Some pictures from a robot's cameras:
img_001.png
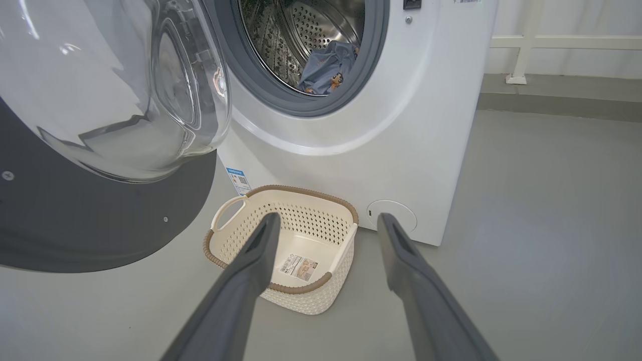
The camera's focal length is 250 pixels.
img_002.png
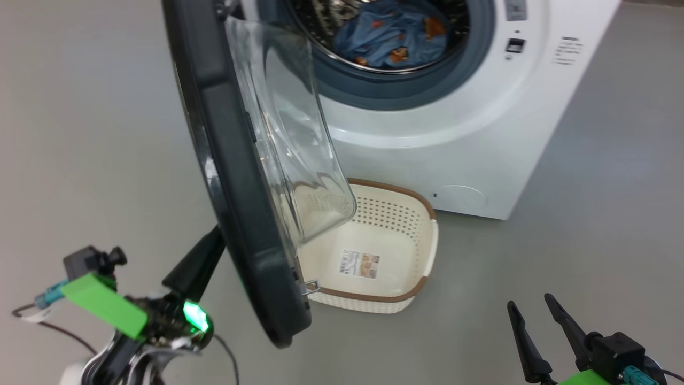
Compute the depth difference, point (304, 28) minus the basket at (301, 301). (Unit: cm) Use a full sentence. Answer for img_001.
Point (304, 28) is farther from the camera than the basket at (301, 301) by 28 centimeters.
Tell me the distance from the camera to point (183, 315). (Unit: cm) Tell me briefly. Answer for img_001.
From the lens, point (183, 315) is about 50 centimeters away.
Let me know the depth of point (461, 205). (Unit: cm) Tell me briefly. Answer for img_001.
The depth of point (461, 205) is 60 centimeters.
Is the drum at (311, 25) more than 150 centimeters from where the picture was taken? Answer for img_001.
No.
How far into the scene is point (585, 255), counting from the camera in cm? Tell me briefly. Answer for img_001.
The picture puts point (585, 255) at a depth of 45 centimeters.
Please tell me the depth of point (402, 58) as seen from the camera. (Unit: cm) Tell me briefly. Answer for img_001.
The camera sees point (402, 58) at a depth of 33 centimeters.
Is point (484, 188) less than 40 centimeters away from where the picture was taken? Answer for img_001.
No.
